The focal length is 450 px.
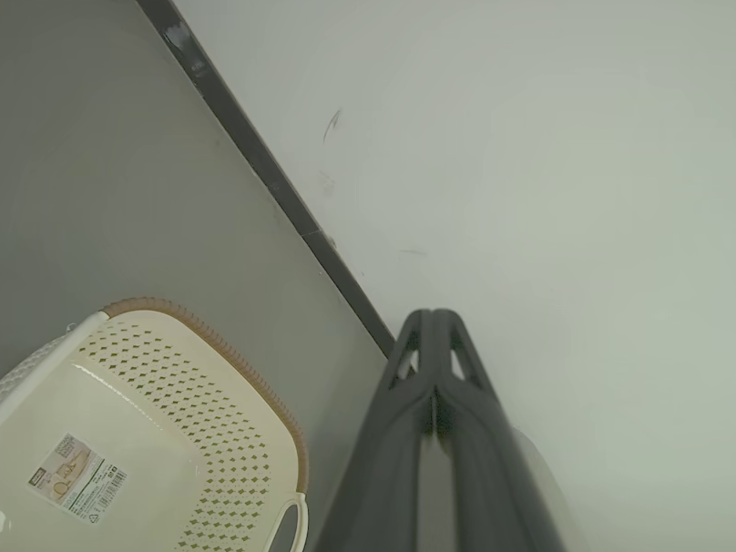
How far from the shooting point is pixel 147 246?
65.8 centimetres

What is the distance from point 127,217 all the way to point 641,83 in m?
0.747

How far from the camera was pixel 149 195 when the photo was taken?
2.229 feet

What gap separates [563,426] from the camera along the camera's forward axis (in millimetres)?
1066

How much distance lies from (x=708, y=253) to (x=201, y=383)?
82.6cm

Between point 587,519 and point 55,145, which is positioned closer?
point 55,145

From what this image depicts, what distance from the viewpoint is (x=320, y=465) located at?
82.0 cm

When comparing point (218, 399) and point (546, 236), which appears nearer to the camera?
point (218, 399)

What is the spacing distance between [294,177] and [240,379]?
453 mm

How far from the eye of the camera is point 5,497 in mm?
445

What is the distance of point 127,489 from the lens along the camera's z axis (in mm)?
540

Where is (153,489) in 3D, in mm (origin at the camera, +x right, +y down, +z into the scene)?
(-257, 258, 562)

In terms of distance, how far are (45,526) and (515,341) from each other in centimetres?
81.0

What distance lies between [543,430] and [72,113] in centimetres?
113.7

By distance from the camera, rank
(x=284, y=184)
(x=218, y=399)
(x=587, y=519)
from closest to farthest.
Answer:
(x=218, y=399) → (x=284, y=184) → (x=587, y=519)

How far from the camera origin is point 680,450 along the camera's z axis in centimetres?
99.9

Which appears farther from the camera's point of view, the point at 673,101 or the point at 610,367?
the point at 610,367

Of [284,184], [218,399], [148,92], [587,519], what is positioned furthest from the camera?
[587,519]

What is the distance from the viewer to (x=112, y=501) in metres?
0.523

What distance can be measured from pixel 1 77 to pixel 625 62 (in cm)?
78.4

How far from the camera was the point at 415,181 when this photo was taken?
794 mm

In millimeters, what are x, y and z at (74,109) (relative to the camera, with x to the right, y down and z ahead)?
(-369, -210, 614)

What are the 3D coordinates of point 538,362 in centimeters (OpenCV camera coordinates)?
(38.7, 19.9, 96.0)
